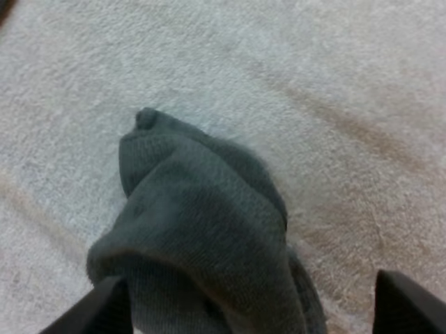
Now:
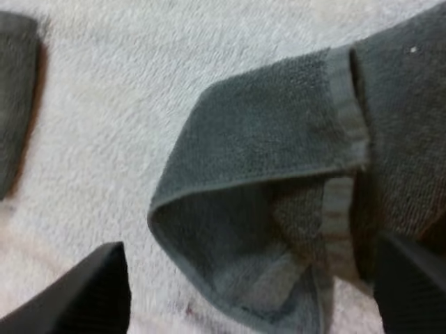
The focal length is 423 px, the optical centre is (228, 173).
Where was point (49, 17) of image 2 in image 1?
out of view
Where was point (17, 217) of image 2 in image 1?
out of view
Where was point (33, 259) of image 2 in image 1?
out of view
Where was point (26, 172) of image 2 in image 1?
out of view
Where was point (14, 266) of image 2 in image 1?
out of view
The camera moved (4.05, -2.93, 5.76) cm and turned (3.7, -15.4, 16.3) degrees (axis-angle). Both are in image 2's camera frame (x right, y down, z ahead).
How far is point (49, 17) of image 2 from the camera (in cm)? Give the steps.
Same point in image 1: out of view, so can't triangulate
Estimated depth ~ 33.4 cm
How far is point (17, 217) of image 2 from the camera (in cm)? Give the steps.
Same point in image 1: out of view, so can't triangulate
Estimated depth ~ 32.9 cm
